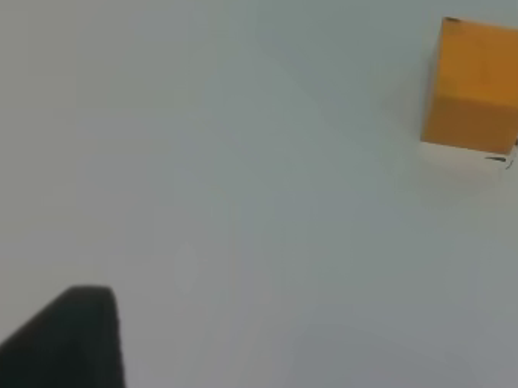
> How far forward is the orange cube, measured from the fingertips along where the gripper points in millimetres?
232 mm.
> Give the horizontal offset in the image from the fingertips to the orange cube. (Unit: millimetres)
38 mm right.
